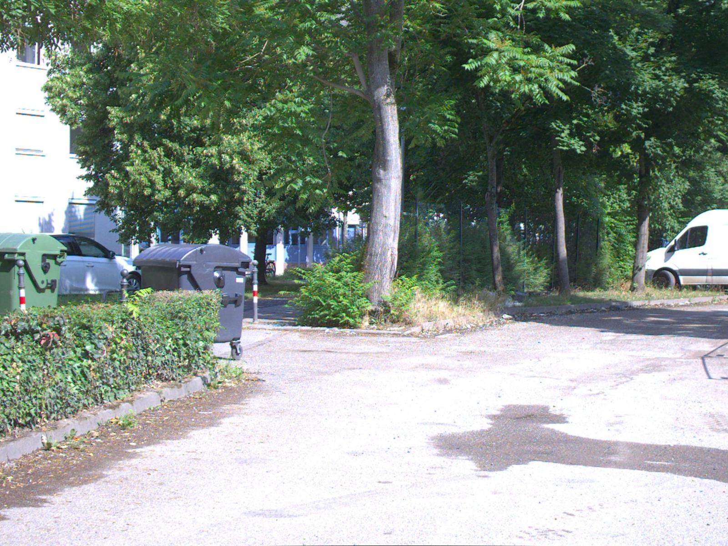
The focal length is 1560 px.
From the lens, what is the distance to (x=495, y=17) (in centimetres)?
2460

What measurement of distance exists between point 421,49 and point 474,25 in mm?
1718

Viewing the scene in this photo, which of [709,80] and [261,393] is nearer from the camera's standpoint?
[261,393]

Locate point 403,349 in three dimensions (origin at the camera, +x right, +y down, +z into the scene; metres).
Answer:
(0.60, 1.16, 23.78)

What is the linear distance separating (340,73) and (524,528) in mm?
18029

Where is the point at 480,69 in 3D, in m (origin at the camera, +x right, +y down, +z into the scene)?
(2.09, -3.64, 28.02)

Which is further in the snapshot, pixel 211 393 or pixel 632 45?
pixel 632 45

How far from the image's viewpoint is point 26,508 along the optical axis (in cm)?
906

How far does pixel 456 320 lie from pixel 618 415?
10958mm

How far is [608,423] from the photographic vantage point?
14754mm

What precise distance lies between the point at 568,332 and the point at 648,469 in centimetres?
1678

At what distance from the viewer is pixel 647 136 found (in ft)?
123

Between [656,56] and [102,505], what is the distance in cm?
2710

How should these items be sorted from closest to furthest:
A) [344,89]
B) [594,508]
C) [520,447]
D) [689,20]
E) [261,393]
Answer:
[594,508] < [520,447] < [261,393] < [344,89] < [689,20]

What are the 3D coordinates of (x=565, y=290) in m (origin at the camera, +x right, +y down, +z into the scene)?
(5.12, 0.42, 39.50)

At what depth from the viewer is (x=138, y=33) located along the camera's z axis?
14270 millimetres

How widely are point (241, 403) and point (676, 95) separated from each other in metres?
21.4

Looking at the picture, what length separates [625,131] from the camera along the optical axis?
123ft

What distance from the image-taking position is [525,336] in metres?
27.2

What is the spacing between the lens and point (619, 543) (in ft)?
28.9

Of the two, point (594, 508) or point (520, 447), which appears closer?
point (594, 508)

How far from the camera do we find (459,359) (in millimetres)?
22307

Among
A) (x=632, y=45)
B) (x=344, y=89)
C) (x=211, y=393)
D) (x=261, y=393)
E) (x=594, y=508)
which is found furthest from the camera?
(x=632, y=45)
